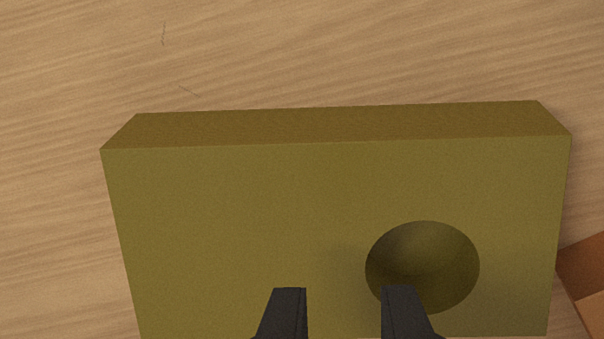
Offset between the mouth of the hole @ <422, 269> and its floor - 1 inch
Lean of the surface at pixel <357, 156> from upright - 90°
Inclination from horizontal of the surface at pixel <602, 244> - 90°
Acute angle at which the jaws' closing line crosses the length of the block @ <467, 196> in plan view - 1°
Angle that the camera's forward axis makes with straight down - 26°
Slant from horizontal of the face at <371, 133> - 90°
